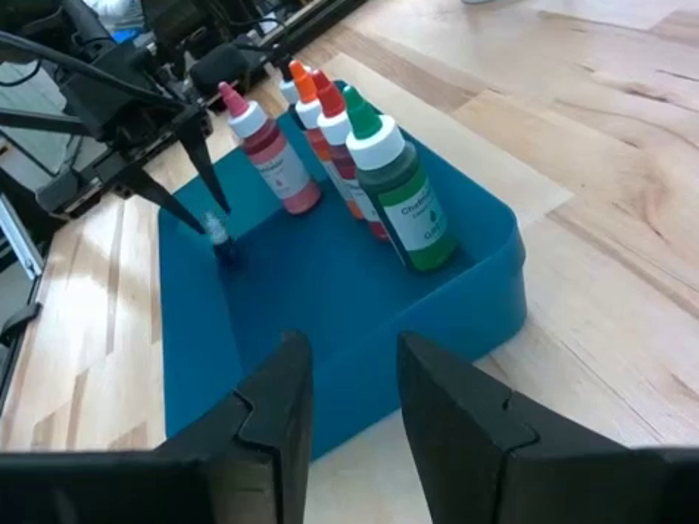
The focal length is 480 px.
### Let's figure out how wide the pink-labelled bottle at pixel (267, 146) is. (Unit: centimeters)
roughly 3 centimeters

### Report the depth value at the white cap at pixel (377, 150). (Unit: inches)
Looks like 9 inches.

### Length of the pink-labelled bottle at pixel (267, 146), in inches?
Roughly 5 inches at its longest.

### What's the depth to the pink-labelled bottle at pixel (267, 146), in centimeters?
Around 36 centimeters.

